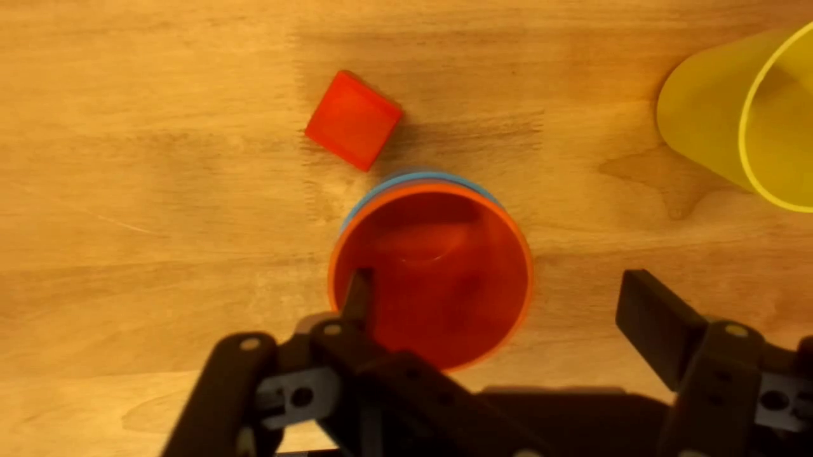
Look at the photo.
Which side of the red block @ (x=354, y=119), right or left in the camera view, faces away from the yellow cup? Left
If you trim the photo inward from its right edge, which gets cut off first, the red block @ (x=354, y=119) or the yellow cup? The yellow cup
